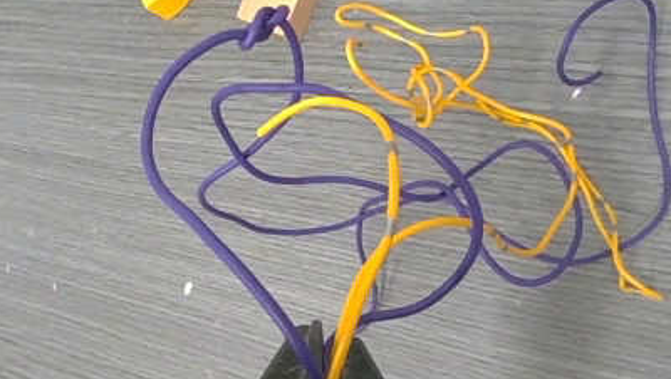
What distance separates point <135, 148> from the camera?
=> Roughly 33.5 centimeters.
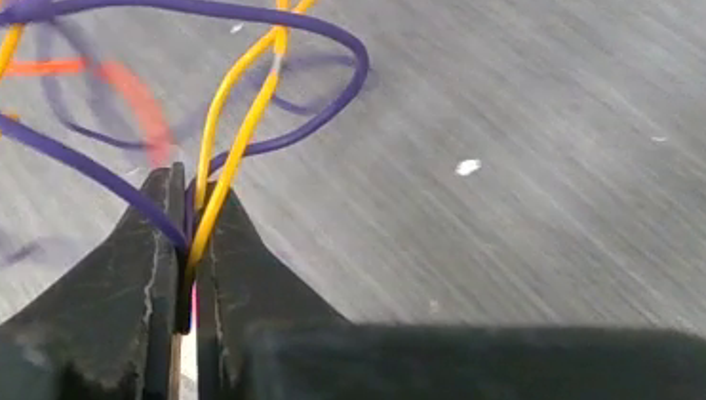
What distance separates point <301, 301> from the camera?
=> Roughly 9.2 centimeters.
